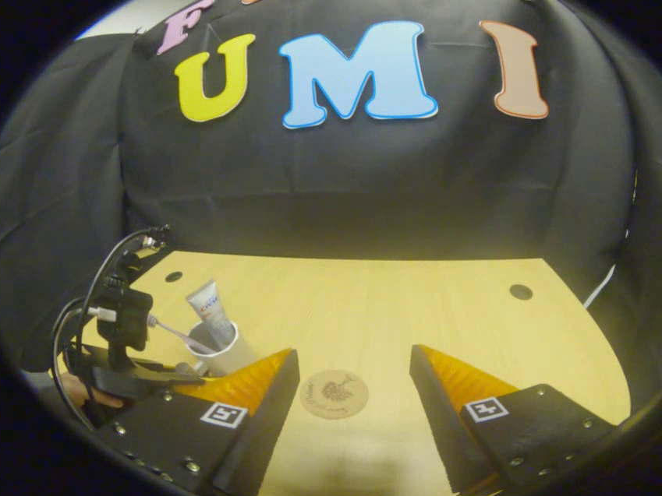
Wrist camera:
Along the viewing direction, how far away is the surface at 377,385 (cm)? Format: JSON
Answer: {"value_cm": 28.4}
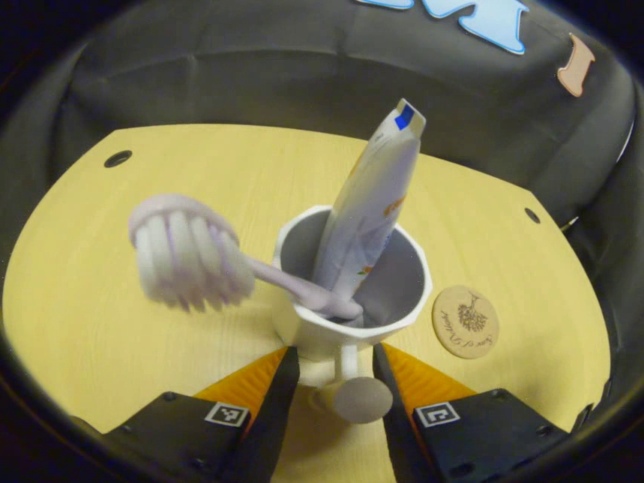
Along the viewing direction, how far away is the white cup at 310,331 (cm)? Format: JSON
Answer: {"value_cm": 10.7}
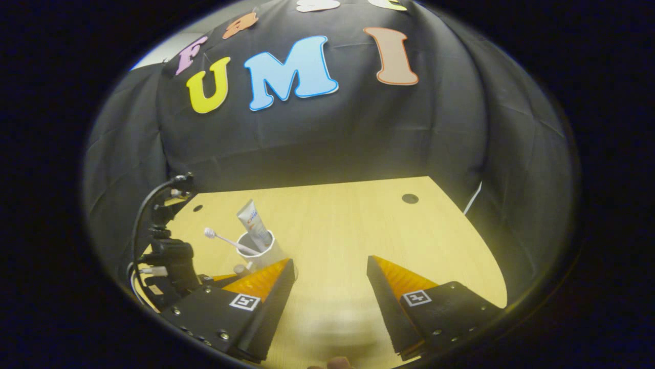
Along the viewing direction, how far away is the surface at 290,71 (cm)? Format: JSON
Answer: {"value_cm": 42.7}
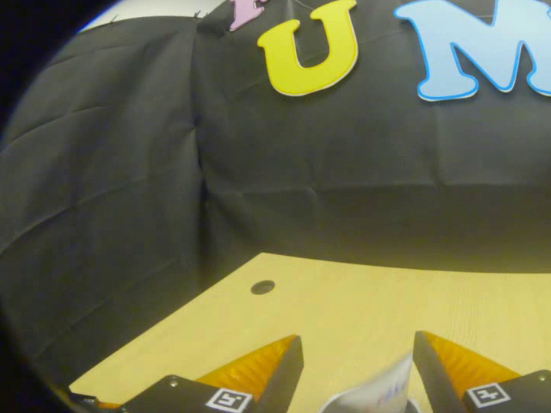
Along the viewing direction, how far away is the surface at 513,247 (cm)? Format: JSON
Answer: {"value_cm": 28.9}
